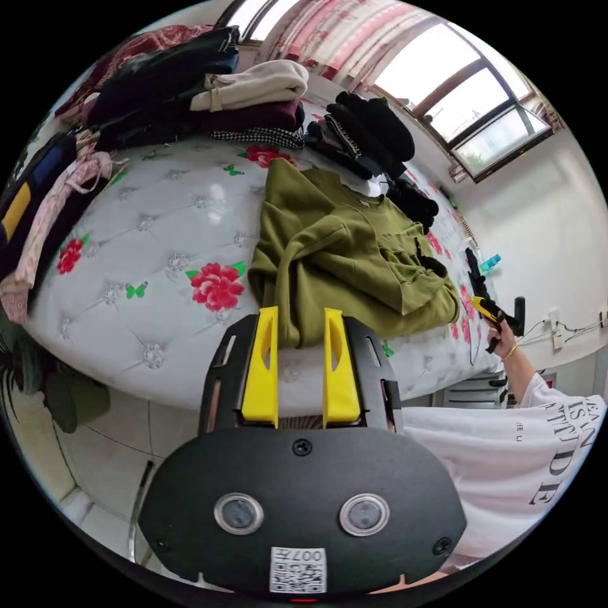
So how far away from us is the point at (408, 355) in this picture in millimetres? Answer in JSON.
Answer: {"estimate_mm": 338}
So how far away from us is the point at (316, 266) in this picture in millimetres? Answer in JSON.
Answer: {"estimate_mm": 267}
So how far away from us is the point at (202, 364) in this picture in millimetres? Answer in JSON.
Answer: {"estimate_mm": 194}
So how far away from us is the point at (345, 227) in this picture in millimetres? Answer in JSON.
Answer: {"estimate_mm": 253}
So how far away from us is the point at (236, 246) in this picture in millimetres? Answer in JSON.
Answer: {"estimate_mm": 261}
So how far away from us is the point at (374, 388) in this picture in millimetres? Answer in JSON.
Answer: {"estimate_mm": 70}
Guess how far the point at (365, 275) is from the lens. In millimetres, please. Answer in JSON.
Answer: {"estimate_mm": 259}
